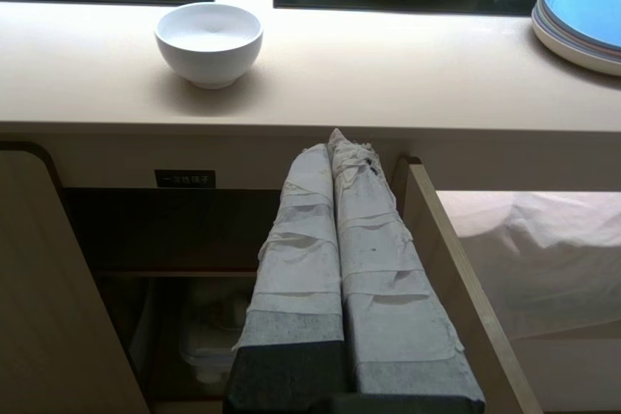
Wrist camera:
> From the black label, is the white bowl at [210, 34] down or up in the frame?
up
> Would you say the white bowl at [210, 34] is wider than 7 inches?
no
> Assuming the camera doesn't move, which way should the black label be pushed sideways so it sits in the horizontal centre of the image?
right
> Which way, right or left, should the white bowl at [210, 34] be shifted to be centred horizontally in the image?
right
